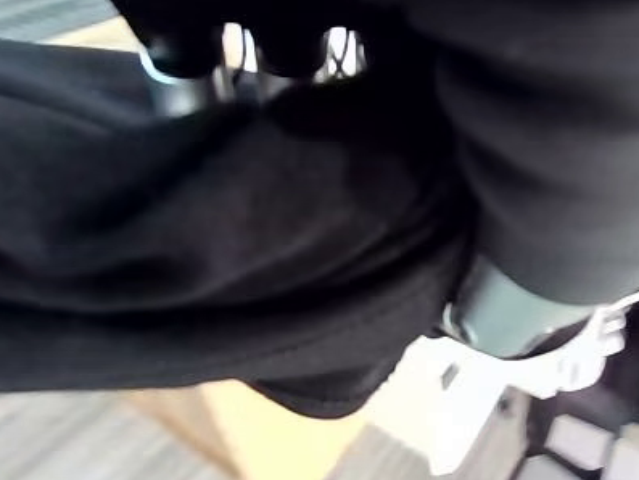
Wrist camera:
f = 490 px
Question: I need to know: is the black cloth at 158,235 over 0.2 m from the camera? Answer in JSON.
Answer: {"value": false}

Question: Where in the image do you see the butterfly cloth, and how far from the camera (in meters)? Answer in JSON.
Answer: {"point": null, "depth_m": null}

